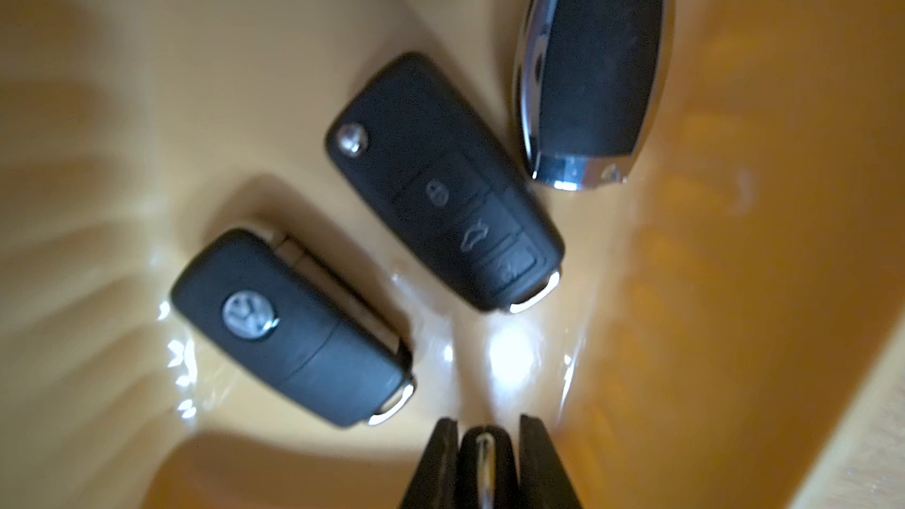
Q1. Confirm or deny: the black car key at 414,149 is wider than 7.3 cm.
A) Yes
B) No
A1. B

